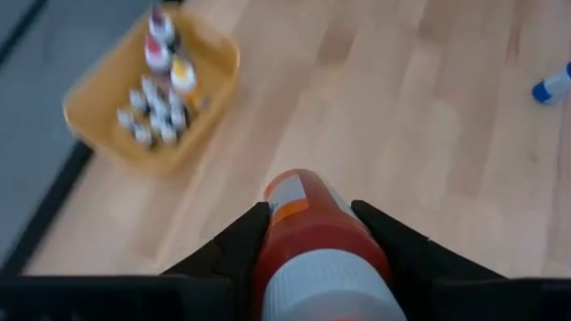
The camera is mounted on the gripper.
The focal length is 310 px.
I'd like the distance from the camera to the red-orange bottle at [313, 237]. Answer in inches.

2.7 inches

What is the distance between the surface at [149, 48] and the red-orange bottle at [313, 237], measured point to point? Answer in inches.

14.8 inches

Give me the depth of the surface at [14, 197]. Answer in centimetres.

119.3 centimetres

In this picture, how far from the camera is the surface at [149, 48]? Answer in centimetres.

36.6 centimetres

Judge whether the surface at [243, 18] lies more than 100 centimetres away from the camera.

no

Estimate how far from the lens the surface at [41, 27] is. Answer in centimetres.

145.0 centimetres

